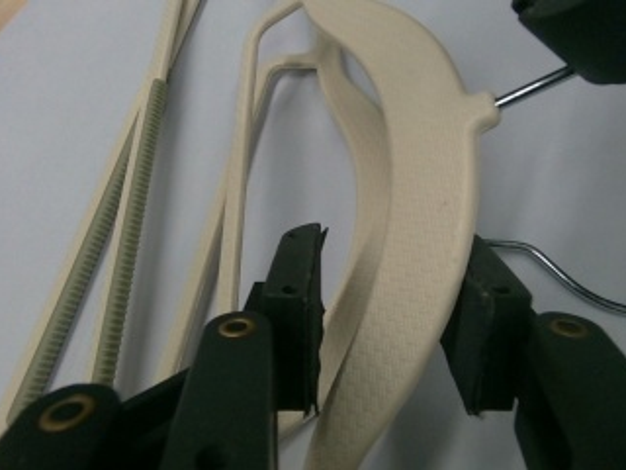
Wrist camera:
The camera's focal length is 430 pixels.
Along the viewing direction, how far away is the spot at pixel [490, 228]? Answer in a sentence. I'd estimate 12.3 cm.
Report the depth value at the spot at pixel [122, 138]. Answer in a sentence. It's roughly 18.4 cm from the lens.
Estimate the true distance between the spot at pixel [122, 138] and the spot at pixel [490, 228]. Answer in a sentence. It comes to 15.1 cm.
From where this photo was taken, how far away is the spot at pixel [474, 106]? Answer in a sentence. It's roughly 8.4 cm from the lens.
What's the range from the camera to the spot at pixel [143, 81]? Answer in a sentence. I'd estimate 19.6 cm.
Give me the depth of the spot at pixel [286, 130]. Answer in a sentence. That's 16.2 cm.
